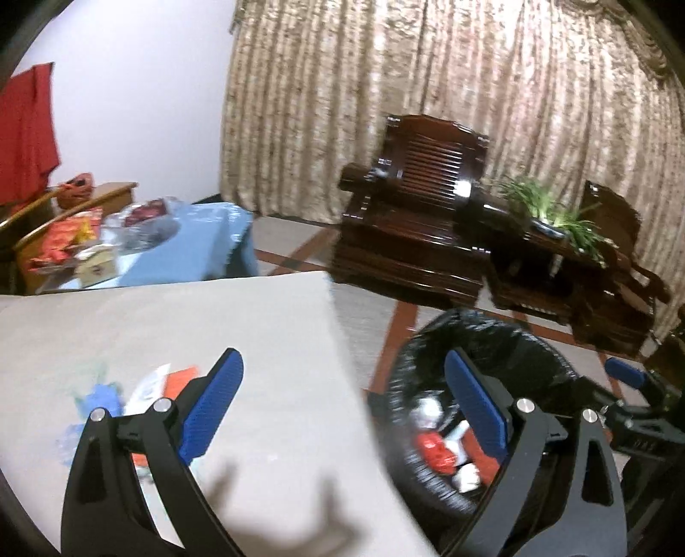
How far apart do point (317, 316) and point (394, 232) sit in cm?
88.8

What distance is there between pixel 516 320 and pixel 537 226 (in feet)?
1.855

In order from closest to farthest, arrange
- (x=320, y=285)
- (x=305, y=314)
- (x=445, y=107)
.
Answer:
(x=305, y=314) → (x=320, y=285) → (x=445, y=107)

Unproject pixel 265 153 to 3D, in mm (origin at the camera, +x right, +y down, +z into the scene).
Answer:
(-692, -1118, 2036)

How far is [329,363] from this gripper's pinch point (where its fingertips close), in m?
0.235

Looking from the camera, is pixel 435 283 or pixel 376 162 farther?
pixel 376 162

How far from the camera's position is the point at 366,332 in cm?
113.8

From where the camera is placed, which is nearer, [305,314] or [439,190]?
[305,314]

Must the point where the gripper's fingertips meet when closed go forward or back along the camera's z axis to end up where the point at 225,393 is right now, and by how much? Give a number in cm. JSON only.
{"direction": "back", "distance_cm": 4.0}

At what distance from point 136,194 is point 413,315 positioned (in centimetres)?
202.8

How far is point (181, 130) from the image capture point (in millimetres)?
1584

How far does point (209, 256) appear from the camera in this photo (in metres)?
0.591

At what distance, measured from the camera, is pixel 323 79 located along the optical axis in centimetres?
163.1

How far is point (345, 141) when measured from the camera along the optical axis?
6.114 ft

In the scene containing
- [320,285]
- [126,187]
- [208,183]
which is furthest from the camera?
[208,183]

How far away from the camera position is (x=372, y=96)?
1.586m

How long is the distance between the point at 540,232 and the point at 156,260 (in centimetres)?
172.8

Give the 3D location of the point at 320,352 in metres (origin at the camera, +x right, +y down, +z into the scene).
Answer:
(-0.034, 0.102, 0.368)

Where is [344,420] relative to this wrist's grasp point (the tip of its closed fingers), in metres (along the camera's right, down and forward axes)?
(0.000, 0.127, 0.146)

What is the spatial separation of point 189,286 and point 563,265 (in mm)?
2269

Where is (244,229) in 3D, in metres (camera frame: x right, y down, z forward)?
(-0.377, -0.195, 0.928)

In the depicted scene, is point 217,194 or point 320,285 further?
point 217,194

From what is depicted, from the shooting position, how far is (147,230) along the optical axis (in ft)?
1.837

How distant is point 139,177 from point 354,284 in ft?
5.695

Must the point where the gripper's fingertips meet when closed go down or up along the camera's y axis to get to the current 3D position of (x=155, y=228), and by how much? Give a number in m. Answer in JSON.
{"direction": "up", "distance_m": 0.180}

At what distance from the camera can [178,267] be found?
0.514 m

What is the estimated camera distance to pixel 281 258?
163.8cm
